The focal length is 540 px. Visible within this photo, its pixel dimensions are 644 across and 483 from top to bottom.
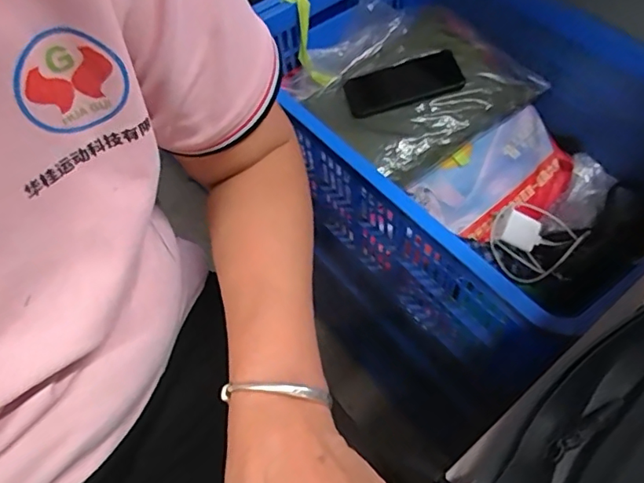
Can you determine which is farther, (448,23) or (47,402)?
(448,23)

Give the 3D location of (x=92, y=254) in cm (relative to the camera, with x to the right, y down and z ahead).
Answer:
(-11.6, 0.7, 27.2)

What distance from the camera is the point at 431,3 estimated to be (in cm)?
86.6

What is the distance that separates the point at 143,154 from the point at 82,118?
3.6 centimetres

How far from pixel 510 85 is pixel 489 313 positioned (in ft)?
1.28

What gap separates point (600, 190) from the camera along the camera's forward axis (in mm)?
805

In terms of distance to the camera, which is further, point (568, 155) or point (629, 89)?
point (568, 155)

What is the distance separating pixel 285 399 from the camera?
0.910 ft

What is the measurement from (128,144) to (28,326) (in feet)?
0.34

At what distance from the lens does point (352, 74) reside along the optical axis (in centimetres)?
84.5

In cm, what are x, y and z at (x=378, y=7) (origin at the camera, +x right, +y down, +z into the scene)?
(8.9, -36.9, 85.0)

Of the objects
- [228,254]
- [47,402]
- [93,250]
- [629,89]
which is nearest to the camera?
[93,250]

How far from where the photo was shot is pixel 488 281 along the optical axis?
51.0 centimetres

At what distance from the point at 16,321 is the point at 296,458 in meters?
0.15

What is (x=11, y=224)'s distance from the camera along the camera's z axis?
0.782ft

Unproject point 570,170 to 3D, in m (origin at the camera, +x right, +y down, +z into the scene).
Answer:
(0.377, -0.107, 0.812)

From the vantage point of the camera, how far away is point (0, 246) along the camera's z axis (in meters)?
0.24

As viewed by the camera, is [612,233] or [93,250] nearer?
[93,250]

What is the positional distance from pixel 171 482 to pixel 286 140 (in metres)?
0.29

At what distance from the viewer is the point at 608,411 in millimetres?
274

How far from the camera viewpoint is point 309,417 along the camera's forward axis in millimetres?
279

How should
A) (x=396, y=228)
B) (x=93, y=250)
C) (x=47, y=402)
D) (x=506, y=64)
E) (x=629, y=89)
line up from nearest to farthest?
1. (x=93, y=250)
2. (x=47, y=402)
3. (x=396, y=228)
4. (x=629, y=89)
5. (x=506, y=64)

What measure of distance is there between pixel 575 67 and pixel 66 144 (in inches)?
28.80
